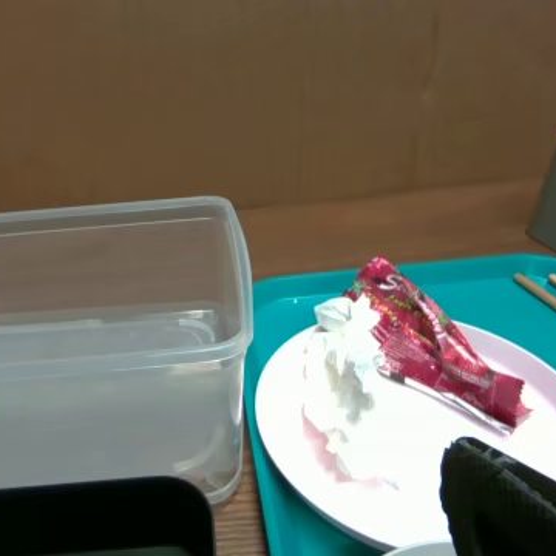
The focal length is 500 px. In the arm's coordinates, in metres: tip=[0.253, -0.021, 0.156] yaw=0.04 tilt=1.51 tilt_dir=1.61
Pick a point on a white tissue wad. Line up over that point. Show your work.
White tissue wad: at (346, 359)
Where the gripper would land: below the image
Error right in the image: about 0.075 m
Error up in the image: about 0.161 m
Image right, in the arm's axes = (cos(yaw), sin(yaw)) = (cos(0.04), sin(0.04)) = (0.999, 0.040)
Image up, in the arm's axes = (-sin(yaw), cos(yaw)) = (-0.040, 0.999)
Move = error right * image right + error up * image up = 0.075 * (0.999, 0.040) + 0.161 * (-0.040, 0.999) = (0.068, 0.164) m
Target = tip + move = (0.253, -0.021) + (0.068, 0.164) = (0.321, 0.143) m
Distance to move = sqrt(0.068^2 + 0.164^2) = 0.178 m
Lined up before moving (within 0.02 m)? 0.178 >= 0.02, so no
